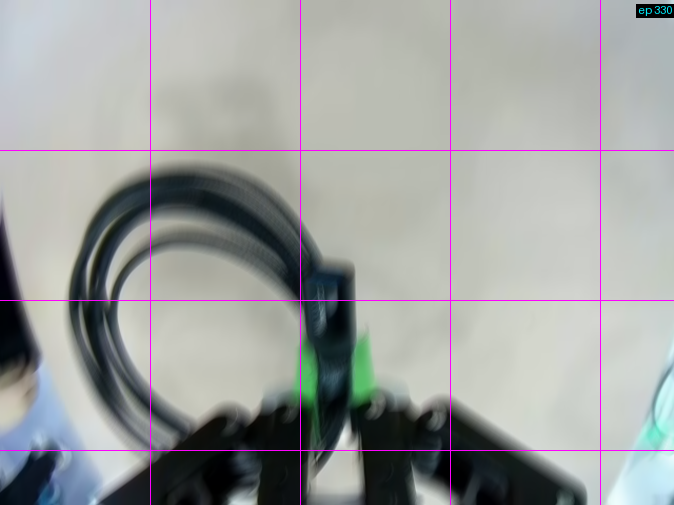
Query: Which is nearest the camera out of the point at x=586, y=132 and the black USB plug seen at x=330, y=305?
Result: The black USB plug seen at x=330, y=305
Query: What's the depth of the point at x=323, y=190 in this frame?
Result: Approximately 22.7 cm
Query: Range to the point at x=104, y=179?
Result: Approximately 24.3 cm
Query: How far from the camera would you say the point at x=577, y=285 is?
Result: Approximately 22.3 cm
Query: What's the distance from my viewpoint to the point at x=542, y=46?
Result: Approximately 18.4 cm
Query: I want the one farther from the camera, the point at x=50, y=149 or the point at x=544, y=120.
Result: The point at x=50, y=149
